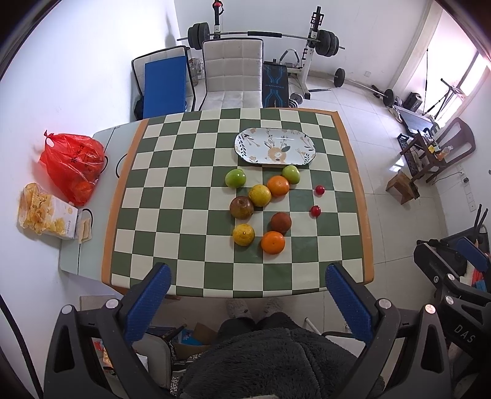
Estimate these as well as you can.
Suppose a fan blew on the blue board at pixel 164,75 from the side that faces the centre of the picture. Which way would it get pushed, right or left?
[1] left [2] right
1
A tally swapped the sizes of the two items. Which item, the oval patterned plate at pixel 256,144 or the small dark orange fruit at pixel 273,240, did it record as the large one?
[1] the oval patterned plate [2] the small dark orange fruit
2
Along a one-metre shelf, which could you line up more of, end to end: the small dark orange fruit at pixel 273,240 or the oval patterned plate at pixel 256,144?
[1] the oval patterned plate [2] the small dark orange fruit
2
